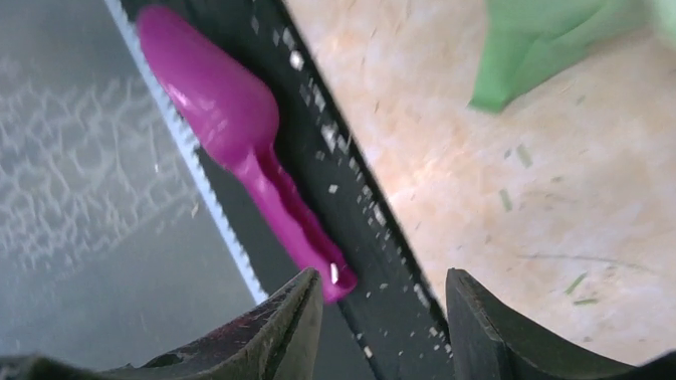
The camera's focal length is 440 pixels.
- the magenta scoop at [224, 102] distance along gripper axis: 15.4 cm.
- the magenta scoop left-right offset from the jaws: Left by 10.6 cm.
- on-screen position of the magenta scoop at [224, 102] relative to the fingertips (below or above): Above.
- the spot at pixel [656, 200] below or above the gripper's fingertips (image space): Above.
